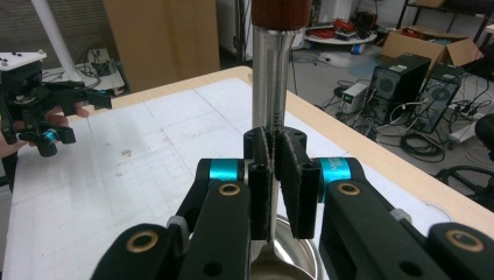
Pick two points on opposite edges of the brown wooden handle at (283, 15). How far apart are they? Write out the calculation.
True size ≈ 2.1 cm
Opposite edges: (252, 15), (309, 15)
Size in pixels = 309 - 252 = 57 px
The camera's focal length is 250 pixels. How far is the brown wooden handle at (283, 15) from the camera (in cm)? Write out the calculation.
Distance from the camera = focal length × true size / size in pixels = 250 × 2.1 / 57 = 9.2 cm
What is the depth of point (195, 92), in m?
0.649
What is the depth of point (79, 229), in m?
0.338
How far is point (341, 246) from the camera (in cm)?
6.8
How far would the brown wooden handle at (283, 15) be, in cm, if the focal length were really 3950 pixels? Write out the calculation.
Distance from the camera = focal length × true size / size in pixels = 3950 × 2.1 / 57 = 145.5 cm
